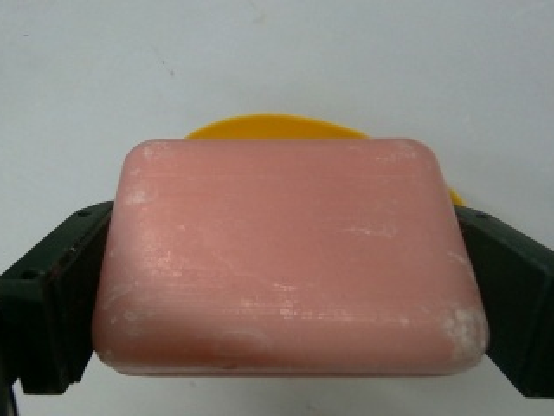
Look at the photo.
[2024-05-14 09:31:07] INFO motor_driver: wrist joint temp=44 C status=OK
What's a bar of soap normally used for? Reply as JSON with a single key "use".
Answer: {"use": "washing hands and body"}
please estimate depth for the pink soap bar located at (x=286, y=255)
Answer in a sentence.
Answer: The camera is separated from the pink soap bar located at (x=286, y=255) by 72 mm.
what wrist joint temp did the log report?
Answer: 44 C
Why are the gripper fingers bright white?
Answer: They aren't white, the gripper fingers are black.
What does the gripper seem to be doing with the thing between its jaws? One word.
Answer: Grasping
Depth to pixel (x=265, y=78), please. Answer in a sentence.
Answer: Along the camera's viewing axis, pixel (x=265, y=78) is 237 mm out.
